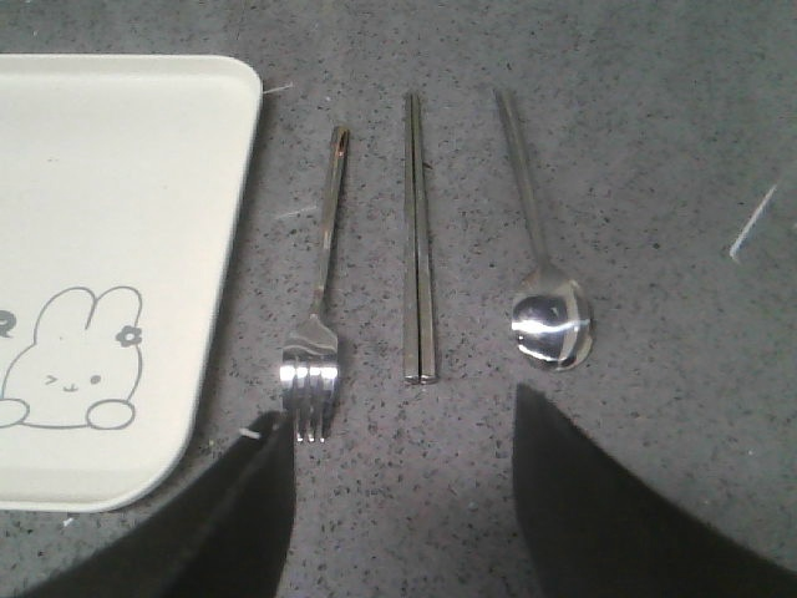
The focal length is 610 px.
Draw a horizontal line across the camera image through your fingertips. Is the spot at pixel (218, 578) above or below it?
In the camera image, the spot at pixel (218, 578) is below the fingertips.
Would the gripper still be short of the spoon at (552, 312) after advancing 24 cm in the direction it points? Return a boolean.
false
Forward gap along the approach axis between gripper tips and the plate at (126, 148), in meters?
For the fingertips to be even with the plate at (126, 148), the arm must advance 0.254 m.
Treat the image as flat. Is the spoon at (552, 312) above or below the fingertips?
The spoon at (552, 312) appears above the fingertips in the image.
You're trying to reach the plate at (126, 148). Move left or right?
For alignment with the plate at (126, 148), the direction of travel is left.
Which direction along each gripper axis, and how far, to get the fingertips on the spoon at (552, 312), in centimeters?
In the end effector's frame, the offset from the fingertips to the spoon at (552, 312) is 6.9 cm to the right, 4.2 cm down and 16.6 cm forward.
